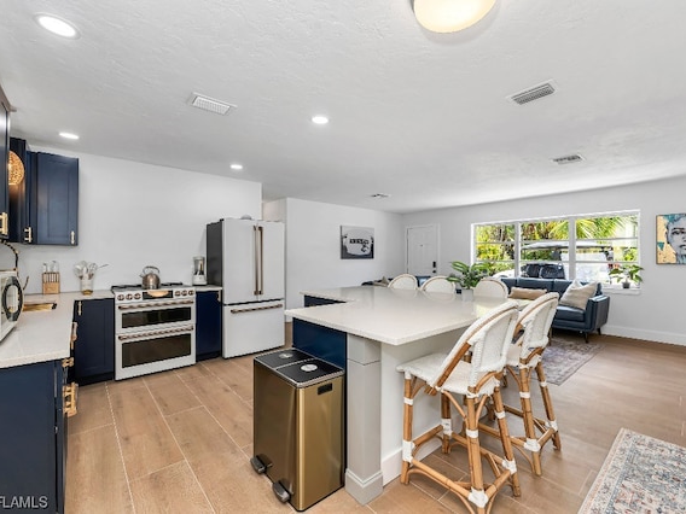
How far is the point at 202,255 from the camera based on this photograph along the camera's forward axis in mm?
4651

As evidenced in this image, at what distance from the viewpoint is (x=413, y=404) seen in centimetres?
203

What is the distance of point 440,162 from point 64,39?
3.46m

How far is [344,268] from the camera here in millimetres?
7453

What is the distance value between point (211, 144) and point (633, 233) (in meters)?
6.50

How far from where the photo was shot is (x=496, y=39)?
1.70 meters

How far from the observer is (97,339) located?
3.41 metres

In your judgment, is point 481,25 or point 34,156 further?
point 34,156

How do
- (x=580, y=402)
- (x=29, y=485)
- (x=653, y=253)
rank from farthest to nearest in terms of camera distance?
(x=653, y=253) → (x=580, y=402) → (x=29, y=485)

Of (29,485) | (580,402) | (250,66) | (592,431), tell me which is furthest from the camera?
(580,402)

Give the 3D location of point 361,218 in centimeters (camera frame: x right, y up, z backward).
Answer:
(47, 91, -779)

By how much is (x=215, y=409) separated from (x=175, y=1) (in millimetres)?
2855

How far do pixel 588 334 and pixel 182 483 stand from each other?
19.4 ft

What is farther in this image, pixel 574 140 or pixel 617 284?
pixel 617 284

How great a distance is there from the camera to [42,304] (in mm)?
2957

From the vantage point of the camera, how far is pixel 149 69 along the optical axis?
210cm

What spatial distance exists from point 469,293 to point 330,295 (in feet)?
4.18

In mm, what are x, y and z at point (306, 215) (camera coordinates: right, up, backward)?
(-738, 855, -6721)

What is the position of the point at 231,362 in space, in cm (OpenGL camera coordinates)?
(-137, -130, -409)

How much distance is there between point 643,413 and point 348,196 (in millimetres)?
4984

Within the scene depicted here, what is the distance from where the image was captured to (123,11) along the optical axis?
63.0 inches

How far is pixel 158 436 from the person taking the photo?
2.47 metres

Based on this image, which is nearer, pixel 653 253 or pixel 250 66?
pixel 250 66
